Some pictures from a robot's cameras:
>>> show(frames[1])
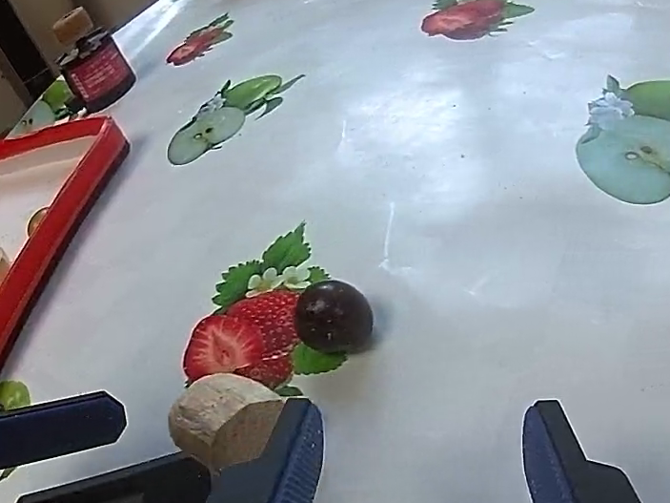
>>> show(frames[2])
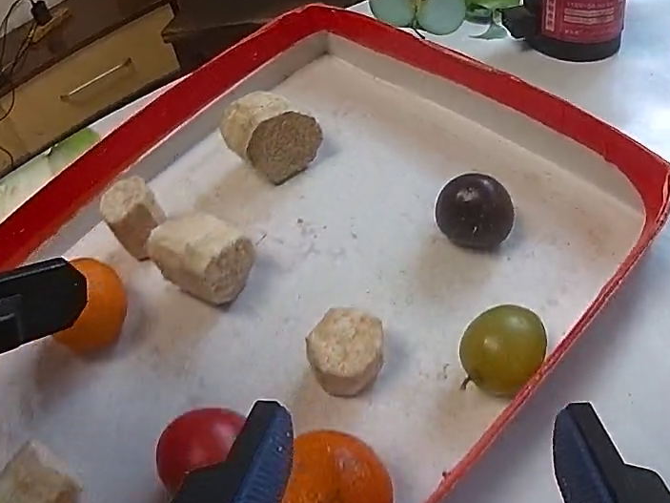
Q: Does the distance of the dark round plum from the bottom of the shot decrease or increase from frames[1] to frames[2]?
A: increase
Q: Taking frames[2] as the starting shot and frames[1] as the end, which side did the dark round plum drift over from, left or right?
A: right
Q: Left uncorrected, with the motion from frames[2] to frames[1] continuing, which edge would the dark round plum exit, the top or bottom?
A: bottom
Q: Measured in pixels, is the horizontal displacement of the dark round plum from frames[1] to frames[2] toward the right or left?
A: right
